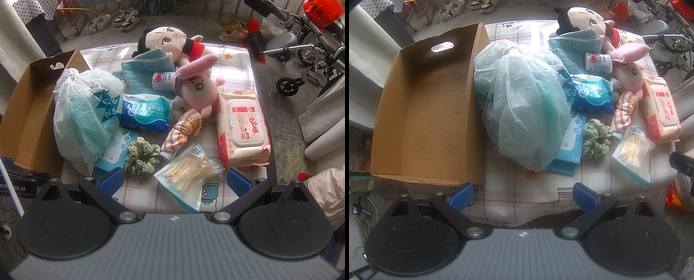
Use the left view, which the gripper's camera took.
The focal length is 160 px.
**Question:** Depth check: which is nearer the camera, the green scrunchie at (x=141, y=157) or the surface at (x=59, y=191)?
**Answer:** The closer one is the surface at (x=59, y=191).

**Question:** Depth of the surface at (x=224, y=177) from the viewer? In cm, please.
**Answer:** The surface at (x=224, y=177) sits about 33.7 centimetres away.

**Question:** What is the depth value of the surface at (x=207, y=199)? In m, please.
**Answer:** 0.321 metres from the camera.

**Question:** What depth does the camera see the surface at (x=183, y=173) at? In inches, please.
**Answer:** About 12.5 inches.

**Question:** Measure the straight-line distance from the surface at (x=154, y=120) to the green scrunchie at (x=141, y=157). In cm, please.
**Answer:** I'd say 8.8 centimetres.

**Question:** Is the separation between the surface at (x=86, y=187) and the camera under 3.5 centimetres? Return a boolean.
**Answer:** False

